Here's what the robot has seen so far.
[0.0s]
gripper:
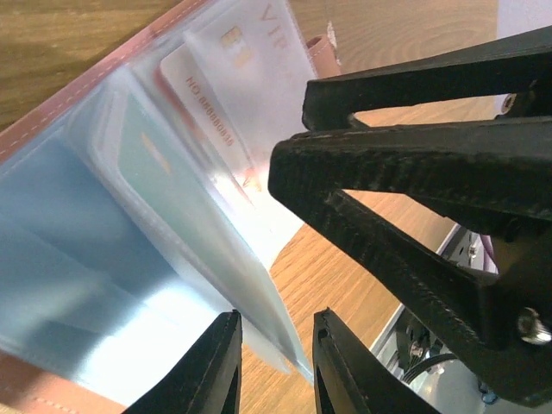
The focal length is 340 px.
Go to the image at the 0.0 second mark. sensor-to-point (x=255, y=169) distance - 135 mm
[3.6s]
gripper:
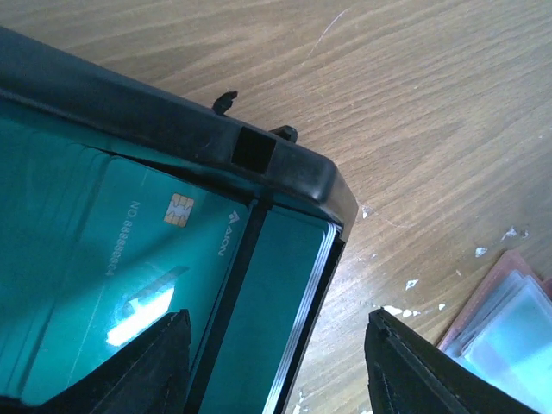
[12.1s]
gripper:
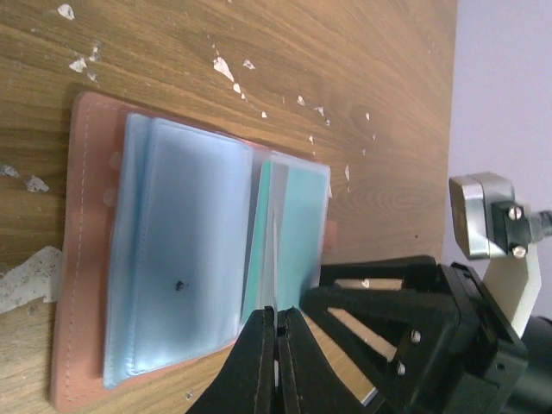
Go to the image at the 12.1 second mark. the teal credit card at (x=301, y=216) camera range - 195 mm
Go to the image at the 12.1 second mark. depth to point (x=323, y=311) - 196 mm
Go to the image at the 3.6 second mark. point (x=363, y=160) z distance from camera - 158 mm
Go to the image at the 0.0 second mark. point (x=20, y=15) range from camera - 81 mm
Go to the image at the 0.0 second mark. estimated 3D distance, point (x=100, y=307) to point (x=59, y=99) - 60 mm
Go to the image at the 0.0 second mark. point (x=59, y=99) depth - 89 mm
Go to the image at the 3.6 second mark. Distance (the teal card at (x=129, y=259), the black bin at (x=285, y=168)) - 81 mm
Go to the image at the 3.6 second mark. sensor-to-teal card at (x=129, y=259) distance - 120 mm
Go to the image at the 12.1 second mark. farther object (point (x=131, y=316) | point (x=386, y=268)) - Point (x=386, y=268)
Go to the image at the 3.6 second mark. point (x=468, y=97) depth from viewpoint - 174 mm
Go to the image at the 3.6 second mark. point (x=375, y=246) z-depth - 166 mm
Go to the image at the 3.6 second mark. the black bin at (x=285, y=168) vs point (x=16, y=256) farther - Point (x=16, y=256)
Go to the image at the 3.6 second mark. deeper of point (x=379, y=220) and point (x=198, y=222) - Point (x=379, y=220)
